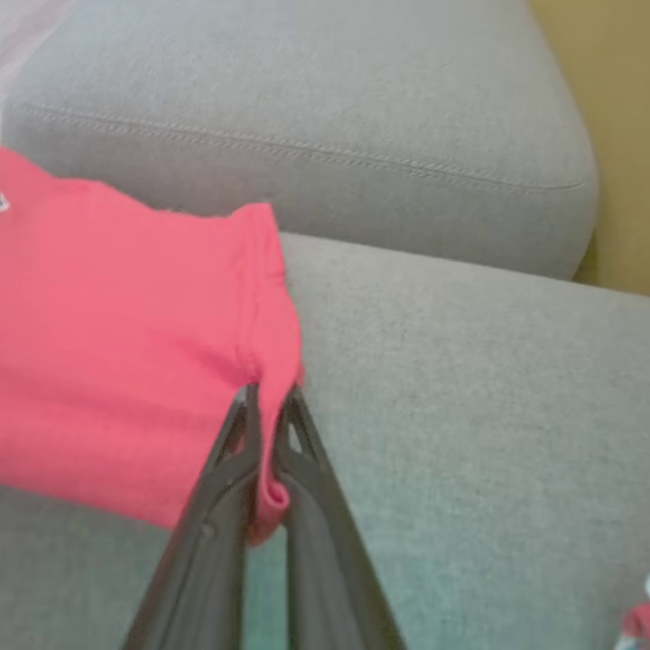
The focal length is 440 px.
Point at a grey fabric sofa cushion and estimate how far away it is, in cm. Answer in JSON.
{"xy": [375, 114], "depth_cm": 35.7}
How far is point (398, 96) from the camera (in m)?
0.366
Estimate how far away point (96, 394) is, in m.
0.143
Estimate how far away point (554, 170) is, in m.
0.359
